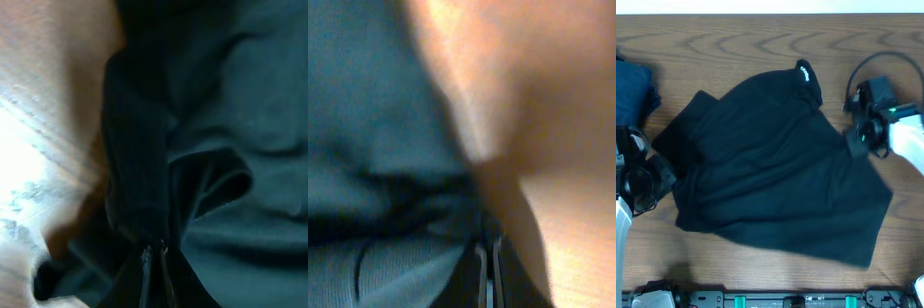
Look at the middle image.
> How deep is the dark cloth at pixel (318, 111) relative to the fingertips, in the gripper's pointing direction? Give it in centimeters. Return JSON.
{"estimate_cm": 4.3}
> Within 4 centimetres, is the end effector aimed at the dark cloth at pixel (318, 111)? Return JSON.
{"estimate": false}
